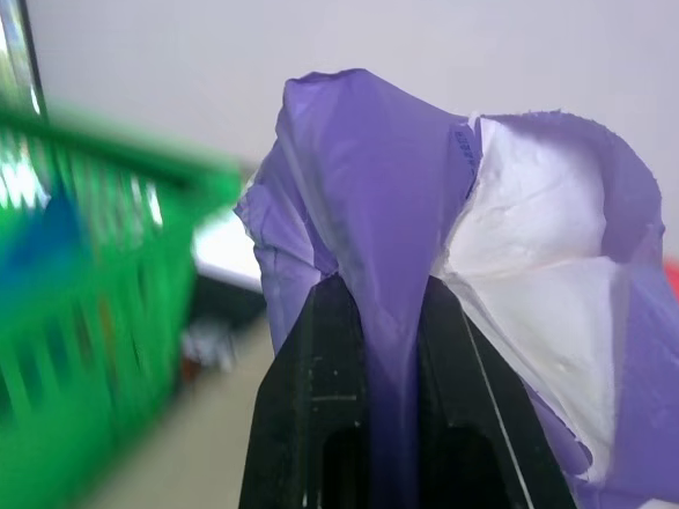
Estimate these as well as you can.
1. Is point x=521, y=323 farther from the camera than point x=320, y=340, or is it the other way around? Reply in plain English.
My answer is point x=521, y=323.
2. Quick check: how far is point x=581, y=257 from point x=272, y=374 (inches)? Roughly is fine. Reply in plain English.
4 inches
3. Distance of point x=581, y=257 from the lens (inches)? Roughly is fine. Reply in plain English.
Around 5 inches.
